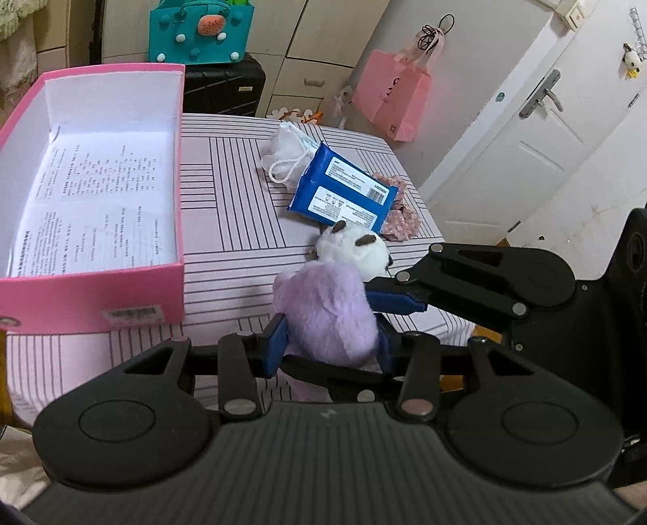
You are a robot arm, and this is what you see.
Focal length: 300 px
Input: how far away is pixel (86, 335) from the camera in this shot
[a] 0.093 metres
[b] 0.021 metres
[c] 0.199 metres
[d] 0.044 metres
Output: c
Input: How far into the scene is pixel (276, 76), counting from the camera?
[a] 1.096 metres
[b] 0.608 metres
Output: a
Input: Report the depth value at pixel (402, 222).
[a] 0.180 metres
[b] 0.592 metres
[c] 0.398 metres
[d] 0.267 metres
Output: c
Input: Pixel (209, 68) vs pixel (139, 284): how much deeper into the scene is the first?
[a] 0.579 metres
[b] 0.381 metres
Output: a
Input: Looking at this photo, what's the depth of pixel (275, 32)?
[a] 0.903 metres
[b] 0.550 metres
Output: a
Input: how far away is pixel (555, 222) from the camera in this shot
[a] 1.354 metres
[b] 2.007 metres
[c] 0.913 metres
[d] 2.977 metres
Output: a
